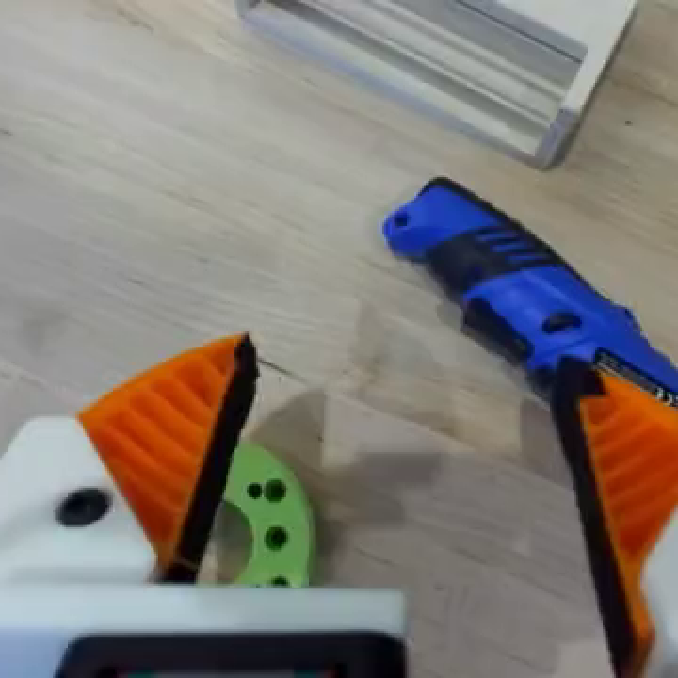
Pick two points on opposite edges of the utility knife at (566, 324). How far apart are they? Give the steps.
Real size ≈ 4.8 cm
Endpoints: (525, 373), (596, 290)
Size in the image = sqrt((596 - 525)^2 + (373 - 290)^2) = 109 px
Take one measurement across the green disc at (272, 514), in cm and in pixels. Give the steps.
Real size ≈ 3.0 cm
Endpoints: (240, 514), (313, 514)
Size in the image = 313 - 240 = 73 px
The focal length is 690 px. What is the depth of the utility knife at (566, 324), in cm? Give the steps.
Depth = focal length * real size / size in the image = 690 * 4.8 / 109 = 30.4 cm
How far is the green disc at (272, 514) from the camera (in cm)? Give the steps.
Depth = focal length * real size / size in the image = 690 * 3.0 / 73 = 28.4 cm
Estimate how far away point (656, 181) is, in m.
0.359
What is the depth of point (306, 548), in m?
0.282
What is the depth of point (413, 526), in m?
0.306
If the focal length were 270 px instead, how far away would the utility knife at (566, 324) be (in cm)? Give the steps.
Depth = focal length * real size / size in the image = 270 * 4.8 / 109 = 11.9 cm
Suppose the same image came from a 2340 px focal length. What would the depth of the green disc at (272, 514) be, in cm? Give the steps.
Depth = focal length * real size / size in the image = 2340 * 3.0 / 73 = 96.2 cm
